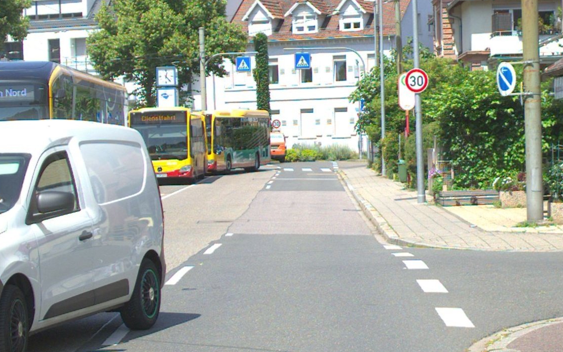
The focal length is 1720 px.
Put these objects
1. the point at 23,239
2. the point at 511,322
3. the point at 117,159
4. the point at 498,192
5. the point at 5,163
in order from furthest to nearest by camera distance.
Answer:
the point at 498,192 > the point at 511,322 > the point at 117,159 > the point at 5,163 > the point at 23,239

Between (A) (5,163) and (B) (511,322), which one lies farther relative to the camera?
(B) (511,322)

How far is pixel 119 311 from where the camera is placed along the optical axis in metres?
14.1

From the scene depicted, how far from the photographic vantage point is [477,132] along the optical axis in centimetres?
4149

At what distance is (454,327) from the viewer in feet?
49.8

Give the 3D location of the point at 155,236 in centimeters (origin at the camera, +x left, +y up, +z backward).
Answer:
(108, -51, -1473)

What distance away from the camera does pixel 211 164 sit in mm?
67611

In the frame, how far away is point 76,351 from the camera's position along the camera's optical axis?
525 inches

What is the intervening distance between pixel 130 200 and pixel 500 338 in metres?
3.37

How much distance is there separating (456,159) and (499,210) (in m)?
4.80

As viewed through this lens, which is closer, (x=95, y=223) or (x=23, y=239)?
(x=23, y=239)

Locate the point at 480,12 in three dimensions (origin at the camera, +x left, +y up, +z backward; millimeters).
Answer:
(-8929, 7281, -77110)

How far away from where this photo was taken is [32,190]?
15.7 metres

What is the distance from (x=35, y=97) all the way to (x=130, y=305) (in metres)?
17.6

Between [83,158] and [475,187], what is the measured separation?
90.5ft

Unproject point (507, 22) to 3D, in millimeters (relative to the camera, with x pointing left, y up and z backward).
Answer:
(-9615, 6499, -73128)

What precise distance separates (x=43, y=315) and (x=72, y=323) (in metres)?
0.78

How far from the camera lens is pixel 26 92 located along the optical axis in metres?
31.3

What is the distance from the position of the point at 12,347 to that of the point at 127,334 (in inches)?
91.2

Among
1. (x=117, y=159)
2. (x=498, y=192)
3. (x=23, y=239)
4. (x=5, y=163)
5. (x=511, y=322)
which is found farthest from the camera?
(x=498, y=192)

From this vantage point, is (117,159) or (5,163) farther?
(117,159)

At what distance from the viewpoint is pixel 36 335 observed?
1235 centimetres

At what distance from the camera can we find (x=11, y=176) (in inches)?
524
